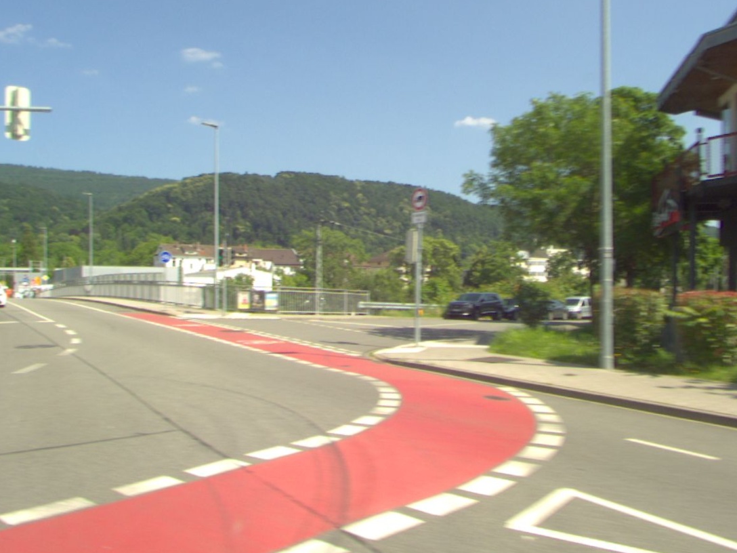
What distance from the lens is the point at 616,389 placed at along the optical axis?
10423 mm

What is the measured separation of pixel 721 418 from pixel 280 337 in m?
14.1

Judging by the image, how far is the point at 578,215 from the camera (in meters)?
20.1

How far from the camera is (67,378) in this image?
1040 cm

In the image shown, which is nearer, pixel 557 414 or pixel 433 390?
pixel 557 414

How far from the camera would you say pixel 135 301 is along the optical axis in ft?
138

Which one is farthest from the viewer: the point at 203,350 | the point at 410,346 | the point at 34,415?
the point at 410,346

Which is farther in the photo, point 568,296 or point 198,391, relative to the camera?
point 568,296

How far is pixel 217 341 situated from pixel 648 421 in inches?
496

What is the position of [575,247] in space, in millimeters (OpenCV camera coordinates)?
(7298, -1002, 23979)

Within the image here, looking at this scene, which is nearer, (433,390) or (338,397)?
(338,397)

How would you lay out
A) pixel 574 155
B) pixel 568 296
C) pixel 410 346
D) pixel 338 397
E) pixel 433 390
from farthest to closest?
pixel 568 296 → pixel 574 155 → pixel 410 346 → pixel 433 390 → pixel 338 397

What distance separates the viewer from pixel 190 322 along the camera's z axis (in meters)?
26.2

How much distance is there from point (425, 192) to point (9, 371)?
10.9 m

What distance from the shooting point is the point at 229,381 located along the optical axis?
10.5m

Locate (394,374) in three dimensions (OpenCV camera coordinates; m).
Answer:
(0.47, 1.75, 12.41)

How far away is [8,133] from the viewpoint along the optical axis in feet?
54.0

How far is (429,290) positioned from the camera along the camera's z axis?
143 ft

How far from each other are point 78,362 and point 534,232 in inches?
634

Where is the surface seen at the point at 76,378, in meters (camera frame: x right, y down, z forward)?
(-4.68, 1.57, 10.40)

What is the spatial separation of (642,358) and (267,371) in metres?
6.92

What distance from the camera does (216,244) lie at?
3376cm

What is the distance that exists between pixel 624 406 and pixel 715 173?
8.36 m
